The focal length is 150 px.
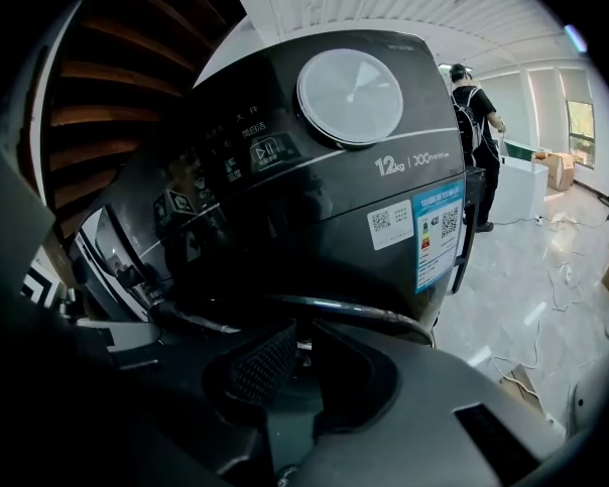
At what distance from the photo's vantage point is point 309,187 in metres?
0.101

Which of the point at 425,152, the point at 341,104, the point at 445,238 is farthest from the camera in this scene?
the point at 445,238

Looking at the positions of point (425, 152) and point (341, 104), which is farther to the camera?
point (425, 152)

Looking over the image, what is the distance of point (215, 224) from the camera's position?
0.113 m

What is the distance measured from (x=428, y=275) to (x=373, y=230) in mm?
96

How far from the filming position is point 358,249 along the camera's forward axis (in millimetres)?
123

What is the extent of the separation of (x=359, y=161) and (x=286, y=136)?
0.167 ft

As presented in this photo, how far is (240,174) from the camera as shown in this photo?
0.096 meters

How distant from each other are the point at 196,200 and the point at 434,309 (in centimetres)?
31.4

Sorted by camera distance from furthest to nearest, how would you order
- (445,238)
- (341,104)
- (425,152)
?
(445,238) > (425,152) > (341,104)

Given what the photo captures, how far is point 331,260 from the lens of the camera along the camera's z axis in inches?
4.99

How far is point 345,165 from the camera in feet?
0.311

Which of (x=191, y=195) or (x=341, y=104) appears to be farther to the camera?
(x=191, y=195)

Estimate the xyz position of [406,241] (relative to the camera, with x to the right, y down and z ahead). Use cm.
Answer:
(9.0, -0.2, 12.0)

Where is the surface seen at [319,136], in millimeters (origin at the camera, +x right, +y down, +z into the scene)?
(9, -68, 85)

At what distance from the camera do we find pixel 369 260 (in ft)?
0.418

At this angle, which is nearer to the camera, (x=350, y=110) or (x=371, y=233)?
(x=350, y=110)

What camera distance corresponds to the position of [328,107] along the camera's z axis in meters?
0.067

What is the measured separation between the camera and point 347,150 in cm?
9.0

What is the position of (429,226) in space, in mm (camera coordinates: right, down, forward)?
(111, -15, 114)

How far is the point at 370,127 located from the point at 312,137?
36 millimetres

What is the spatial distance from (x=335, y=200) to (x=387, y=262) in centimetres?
7.6

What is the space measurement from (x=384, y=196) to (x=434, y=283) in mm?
133
